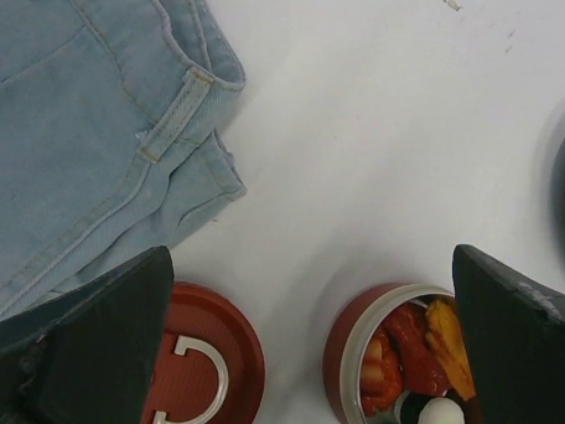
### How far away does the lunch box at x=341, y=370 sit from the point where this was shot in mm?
302 millimetres.

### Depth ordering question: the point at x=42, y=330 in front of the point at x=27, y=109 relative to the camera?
Yes.

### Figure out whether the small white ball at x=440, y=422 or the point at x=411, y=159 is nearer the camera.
The small white ball at x=440, y=422.

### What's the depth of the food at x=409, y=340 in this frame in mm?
316 millimetres.

